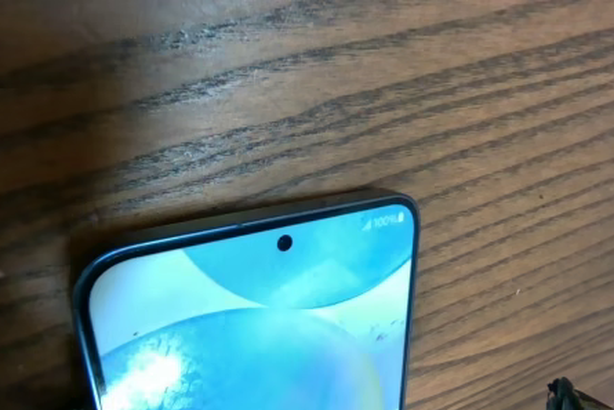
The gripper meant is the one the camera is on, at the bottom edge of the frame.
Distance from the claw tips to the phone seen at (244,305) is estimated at 29 mm.
